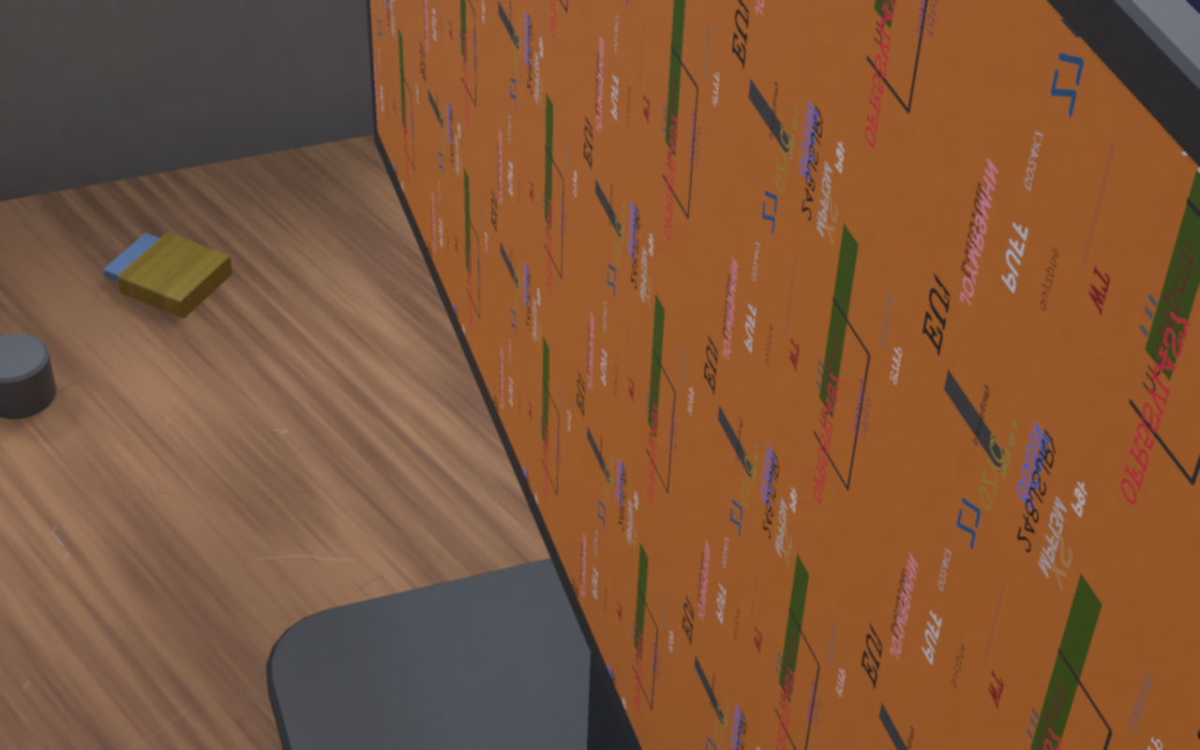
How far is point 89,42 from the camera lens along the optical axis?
807 mm

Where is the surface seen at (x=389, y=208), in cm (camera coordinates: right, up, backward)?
(-8.9, 7.1, -84.6)

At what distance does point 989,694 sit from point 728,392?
10.6cm

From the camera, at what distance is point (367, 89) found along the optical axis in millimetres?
868

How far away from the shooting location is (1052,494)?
0.877ft

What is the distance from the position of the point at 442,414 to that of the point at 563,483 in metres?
0.218

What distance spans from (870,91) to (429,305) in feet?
1.687

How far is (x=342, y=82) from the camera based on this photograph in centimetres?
86.1

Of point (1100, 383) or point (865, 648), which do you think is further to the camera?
point (865, 648)

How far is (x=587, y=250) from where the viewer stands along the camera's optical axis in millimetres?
471

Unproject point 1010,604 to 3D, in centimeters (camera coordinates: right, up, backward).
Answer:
(5.9, -3.3, -28.7)

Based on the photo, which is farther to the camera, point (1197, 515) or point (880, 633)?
point (880, 633)

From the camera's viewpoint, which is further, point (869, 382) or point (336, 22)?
point (336, 22)

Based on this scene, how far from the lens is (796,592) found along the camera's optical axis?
1.232ft

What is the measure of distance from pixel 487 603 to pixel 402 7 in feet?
0.654

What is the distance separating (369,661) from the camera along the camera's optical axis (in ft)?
2.142

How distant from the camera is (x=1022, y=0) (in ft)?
0.816
